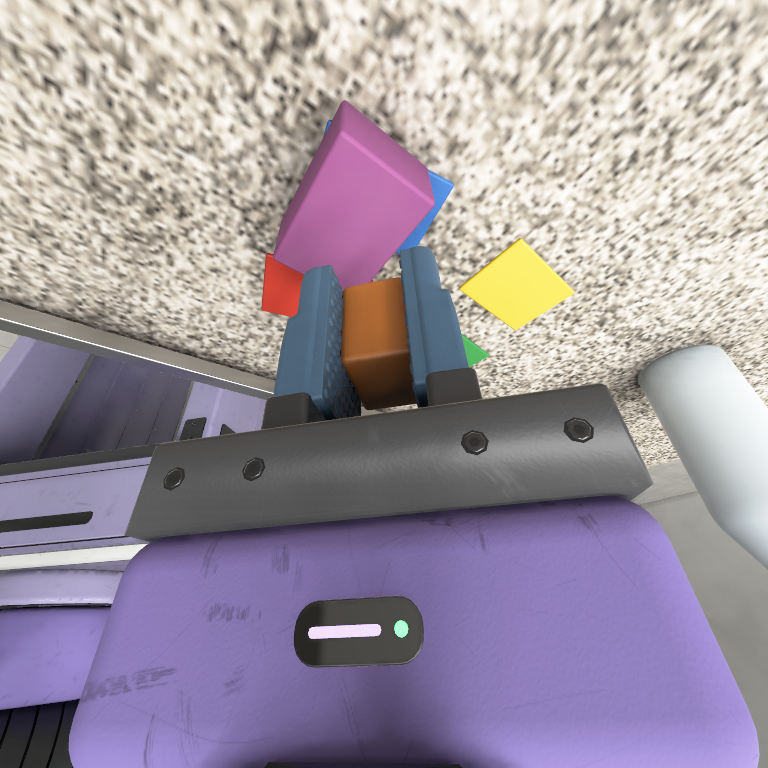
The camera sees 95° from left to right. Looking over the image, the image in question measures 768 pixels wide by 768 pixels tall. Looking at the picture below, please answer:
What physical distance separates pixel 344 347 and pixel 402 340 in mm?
18

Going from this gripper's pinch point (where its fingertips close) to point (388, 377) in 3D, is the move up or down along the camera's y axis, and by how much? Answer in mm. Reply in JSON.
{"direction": "down", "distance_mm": 29}

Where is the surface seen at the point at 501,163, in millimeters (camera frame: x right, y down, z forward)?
(60, -113, 179)

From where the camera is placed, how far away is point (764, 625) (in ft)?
10.089

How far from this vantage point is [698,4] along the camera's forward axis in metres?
0.134

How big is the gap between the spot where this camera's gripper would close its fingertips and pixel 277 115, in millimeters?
107

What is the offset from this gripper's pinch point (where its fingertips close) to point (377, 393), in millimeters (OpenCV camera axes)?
(0, 34, -9)

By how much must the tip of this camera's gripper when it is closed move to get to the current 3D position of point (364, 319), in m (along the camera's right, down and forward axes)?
(-0.004, 0.010, -0.017)

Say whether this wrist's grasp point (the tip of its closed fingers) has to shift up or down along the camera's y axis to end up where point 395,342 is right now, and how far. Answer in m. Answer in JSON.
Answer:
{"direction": "down", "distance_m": 0.019}

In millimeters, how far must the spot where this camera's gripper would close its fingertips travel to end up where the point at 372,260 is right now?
62

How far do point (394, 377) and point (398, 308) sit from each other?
2.2 centimetres

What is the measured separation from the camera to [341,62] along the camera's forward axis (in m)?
0.144

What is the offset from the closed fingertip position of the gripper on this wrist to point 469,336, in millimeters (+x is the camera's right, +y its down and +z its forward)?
(73, -8, 161)

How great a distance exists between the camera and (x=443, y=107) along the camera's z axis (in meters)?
0.158

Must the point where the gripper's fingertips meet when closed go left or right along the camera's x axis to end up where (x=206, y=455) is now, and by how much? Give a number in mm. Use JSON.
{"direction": "left", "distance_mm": 35}

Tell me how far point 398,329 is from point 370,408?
1.36 inches

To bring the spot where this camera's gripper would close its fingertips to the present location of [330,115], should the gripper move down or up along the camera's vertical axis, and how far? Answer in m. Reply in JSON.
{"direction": "up", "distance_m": 0.092}

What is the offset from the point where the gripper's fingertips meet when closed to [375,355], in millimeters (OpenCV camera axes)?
(0, 23, -25)

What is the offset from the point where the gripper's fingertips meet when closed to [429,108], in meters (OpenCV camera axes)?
(0.023, -0.095, 0.031)

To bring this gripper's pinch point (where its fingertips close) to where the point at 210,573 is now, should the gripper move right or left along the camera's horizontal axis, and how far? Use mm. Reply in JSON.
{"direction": "left", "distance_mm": 27}
